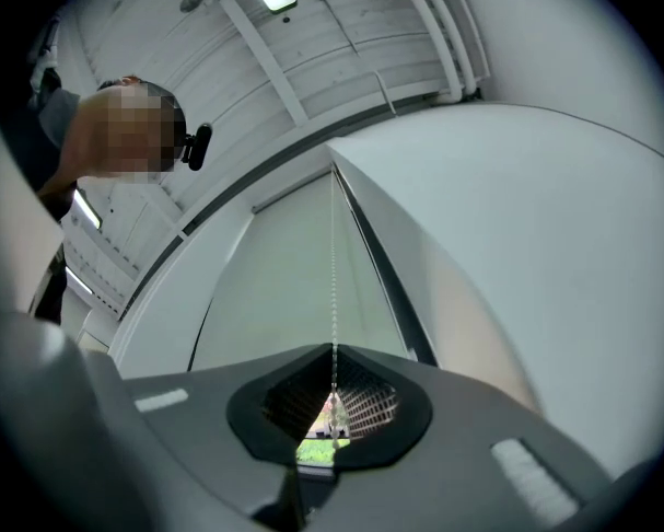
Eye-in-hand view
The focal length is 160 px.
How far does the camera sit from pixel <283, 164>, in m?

approx. 1.088 metres

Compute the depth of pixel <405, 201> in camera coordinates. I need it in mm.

approx. 124 millimetres

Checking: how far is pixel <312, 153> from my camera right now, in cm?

approx. 105.0 centimetres

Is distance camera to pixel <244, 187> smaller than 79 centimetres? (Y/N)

N

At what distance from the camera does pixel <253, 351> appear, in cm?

approx. 37.8 centimetres

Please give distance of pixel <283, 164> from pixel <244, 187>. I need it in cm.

approx. 44.1 centimetres

